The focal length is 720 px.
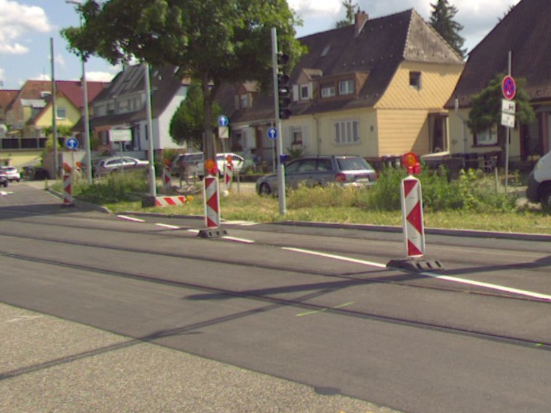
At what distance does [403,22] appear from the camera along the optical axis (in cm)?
4325

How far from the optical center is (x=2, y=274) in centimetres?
1211

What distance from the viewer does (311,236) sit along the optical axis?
49.6ft

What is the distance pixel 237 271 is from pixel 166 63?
18.5 meters

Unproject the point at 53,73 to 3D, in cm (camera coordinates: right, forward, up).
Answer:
(-1892, 6650, 1135)

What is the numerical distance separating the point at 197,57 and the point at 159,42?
54.7 inches

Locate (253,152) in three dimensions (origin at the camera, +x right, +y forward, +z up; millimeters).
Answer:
(-1399, 50724, 3641)

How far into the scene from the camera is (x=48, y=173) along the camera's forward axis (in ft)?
234

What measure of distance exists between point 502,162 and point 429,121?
9452 millimetres

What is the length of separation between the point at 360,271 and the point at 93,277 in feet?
12.7

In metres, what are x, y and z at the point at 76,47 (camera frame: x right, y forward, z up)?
(-7.22, 28.17, 5.76)

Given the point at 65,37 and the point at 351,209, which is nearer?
the point at 351,209

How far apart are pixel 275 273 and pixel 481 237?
13.0 feet

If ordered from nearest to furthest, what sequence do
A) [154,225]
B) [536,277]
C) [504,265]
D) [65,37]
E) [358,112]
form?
[536,277], [504,265], [154,225], [65,37], [358,112]

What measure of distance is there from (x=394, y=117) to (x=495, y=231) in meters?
28.2

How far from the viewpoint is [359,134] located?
40656mm

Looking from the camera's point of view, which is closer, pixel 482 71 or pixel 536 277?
pixel 536 277

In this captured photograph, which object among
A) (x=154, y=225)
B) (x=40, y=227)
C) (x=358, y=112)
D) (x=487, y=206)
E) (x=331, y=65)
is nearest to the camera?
(x=487, y=206)

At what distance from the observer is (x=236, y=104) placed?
5349cm

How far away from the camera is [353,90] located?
46.2 meters

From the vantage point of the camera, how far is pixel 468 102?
112 ft

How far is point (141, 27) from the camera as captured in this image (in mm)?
26976

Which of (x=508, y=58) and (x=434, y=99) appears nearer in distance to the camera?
(x=508, y=58)
